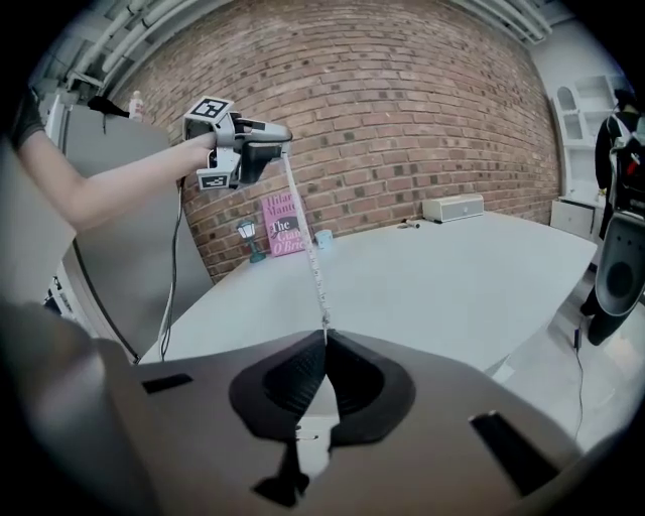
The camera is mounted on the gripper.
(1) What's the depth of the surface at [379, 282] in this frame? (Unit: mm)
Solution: 277
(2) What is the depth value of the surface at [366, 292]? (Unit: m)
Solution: 0.26
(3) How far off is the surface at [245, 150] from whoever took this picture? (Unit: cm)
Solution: 24
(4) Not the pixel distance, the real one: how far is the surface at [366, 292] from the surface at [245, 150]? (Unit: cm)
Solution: 35
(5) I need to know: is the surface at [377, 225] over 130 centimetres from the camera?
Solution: Nope.
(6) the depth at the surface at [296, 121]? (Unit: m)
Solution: 0.49
